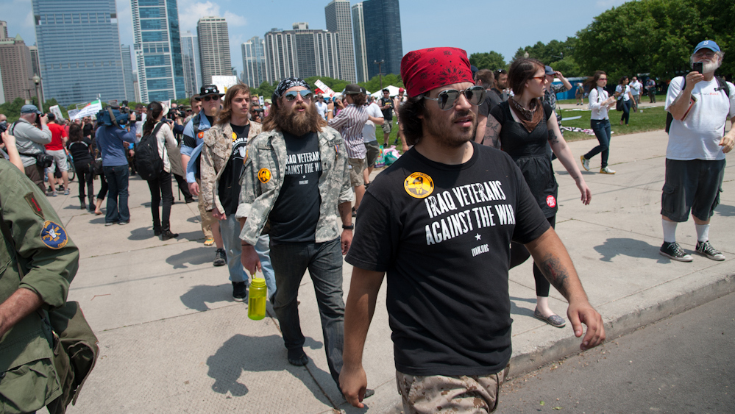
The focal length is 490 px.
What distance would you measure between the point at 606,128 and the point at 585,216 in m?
3.51

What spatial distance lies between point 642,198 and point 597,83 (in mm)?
3122

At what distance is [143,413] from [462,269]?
2.42 meters

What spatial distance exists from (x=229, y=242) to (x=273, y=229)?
1516 mm

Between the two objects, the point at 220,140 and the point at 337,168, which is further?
the point at 220,140

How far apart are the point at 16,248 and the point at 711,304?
5.11 m

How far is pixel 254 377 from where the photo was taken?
3.40 meters

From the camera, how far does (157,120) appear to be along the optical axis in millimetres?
7402

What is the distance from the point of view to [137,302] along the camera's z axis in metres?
4.94

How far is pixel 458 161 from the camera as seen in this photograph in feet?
6.02

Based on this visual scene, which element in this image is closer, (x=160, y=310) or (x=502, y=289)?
(x=502, y=289)

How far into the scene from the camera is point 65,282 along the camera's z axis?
186cm

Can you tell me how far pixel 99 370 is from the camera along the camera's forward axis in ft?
11.7

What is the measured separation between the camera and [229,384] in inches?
131

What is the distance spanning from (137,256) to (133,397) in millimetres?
3836

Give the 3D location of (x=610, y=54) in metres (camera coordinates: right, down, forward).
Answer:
(32.15, -20.17, 64.62)

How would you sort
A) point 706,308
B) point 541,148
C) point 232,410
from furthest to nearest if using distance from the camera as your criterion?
point 706,308
point 541,148
point 232,410

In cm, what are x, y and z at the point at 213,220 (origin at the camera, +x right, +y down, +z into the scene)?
(-178, 15, 564)

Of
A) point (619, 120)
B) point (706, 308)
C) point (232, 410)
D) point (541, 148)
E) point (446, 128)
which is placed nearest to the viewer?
point (446, 128)

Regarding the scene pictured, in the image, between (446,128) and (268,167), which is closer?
(446,128)

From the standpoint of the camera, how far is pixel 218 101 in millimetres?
5359

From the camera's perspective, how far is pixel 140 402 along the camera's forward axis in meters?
3.16

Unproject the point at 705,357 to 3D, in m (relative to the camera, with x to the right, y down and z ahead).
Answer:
(2.45, 1.09, 3.53)
